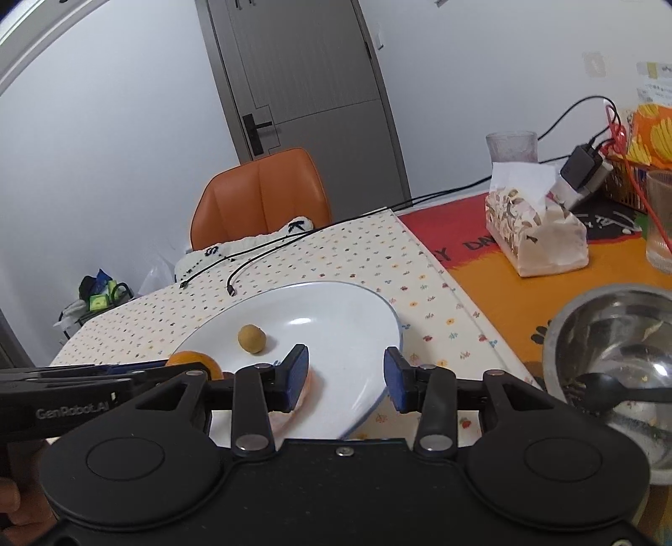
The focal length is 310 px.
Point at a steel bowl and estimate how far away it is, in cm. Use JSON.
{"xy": [579, 345], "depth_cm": 15.4}
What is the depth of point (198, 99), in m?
1.371
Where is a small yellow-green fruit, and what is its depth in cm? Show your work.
Pixel: (250, 336)
Opposite edges: (239, 330), (264, 347)
Size in the image = sqrt((264 - 239)^2 + (347 - 330)^2) = 30 px
Real size: about 2.7 cm
Depth = focal length * real size / size in the image = 310 * 2.7 / 30 = 27.9 cm
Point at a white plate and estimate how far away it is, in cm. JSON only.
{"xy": [346, 326], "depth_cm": 26.4}
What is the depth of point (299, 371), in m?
0.114
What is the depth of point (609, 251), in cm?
27.1
